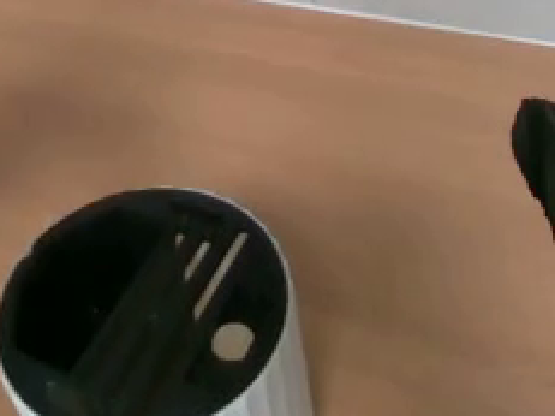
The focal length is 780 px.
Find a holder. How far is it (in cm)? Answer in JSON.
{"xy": [169, 393], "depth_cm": 35.1}
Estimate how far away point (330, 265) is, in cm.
63.1
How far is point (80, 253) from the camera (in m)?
0.420
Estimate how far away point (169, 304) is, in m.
0.387
